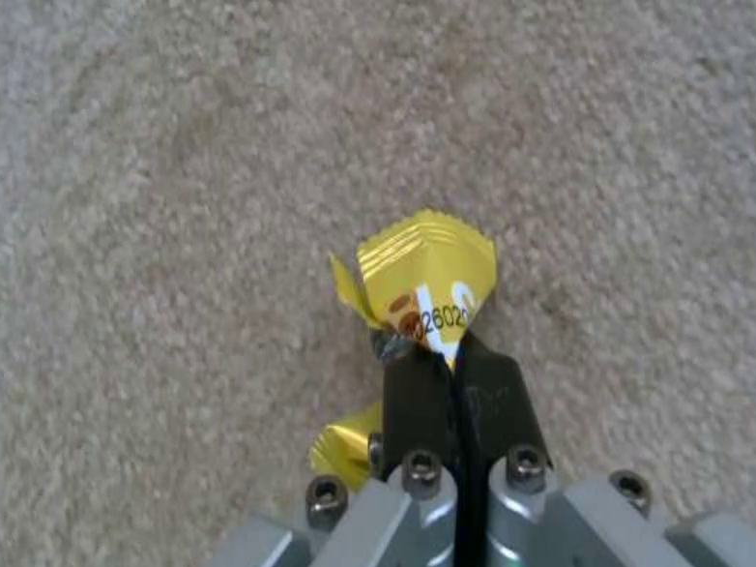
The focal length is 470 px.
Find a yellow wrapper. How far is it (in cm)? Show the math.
Position in the image: (428, 264)
Edge pixels: (360, 244), (479, 307)
Size in the image = √((479 - 360)² + (307 - 244)²) = 135 px
True size ≈ 3.3 cm
Depth = focal length · true size / size in the image = 470 · 3.3 / 135 = 11.5 cm
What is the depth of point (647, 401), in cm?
12.2
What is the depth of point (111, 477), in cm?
12.9
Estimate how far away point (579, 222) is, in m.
0.12
